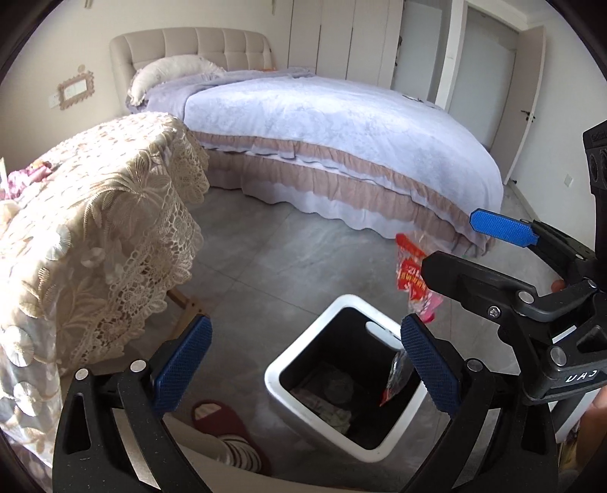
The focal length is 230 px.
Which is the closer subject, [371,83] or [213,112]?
[213,112]

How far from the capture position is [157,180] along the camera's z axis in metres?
0.177

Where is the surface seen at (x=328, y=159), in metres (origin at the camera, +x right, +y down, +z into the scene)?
(0.081, -0.326, 0.755)

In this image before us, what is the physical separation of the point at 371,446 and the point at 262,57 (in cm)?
298.3

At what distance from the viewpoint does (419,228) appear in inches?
30.36

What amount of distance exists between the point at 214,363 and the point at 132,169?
0.534 metres

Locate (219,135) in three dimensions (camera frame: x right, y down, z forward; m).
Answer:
(-0.365, -0.508, 0.860)

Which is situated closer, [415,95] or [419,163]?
[419,163]

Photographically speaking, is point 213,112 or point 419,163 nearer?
point 419,163

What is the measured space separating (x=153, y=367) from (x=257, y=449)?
1.698 feet

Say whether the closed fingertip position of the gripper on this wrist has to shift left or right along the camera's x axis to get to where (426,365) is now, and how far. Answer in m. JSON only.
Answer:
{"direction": "right", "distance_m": 0.049}

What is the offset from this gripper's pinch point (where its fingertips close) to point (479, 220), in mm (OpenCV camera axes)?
(136, -61, 12)

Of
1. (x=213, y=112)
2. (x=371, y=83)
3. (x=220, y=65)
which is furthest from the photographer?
(x=371, y=83)

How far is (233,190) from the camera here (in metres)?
1.090

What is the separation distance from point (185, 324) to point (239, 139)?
0.722m

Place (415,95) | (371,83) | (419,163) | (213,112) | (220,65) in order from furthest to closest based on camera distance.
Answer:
1. (415,95)
2. (371,83)
3. (220,65)
4. (213,112)
5. (419,163)

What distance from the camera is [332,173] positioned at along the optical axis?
0.798 meters

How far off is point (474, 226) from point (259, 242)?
2.523 feet

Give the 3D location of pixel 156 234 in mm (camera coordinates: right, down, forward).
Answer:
(-144, -19, 194)

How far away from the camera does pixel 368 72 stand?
225.7 centimetres

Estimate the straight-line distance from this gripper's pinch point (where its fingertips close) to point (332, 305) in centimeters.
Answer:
23.9

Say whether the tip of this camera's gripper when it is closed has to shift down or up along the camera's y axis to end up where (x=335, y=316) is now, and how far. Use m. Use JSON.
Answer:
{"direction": "down", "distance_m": 0.061}

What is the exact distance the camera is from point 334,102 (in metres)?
0.654

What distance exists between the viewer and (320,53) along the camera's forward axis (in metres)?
2.282

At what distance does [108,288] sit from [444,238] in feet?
2.952

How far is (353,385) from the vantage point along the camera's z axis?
0.500 meters

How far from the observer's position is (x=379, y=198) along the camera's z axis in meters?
0.778
